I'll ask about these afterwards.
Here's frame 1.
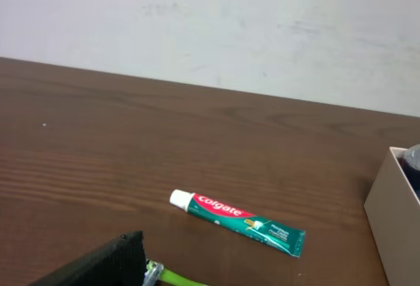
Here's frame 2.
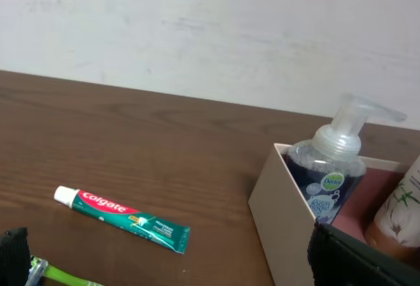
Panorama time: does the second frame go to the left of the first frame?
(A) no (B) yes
A
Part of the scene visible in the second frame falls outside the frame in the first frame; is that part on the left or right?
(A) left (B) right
B
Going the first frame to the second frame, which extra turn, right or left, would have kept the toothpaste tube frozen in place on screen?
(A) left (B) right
A
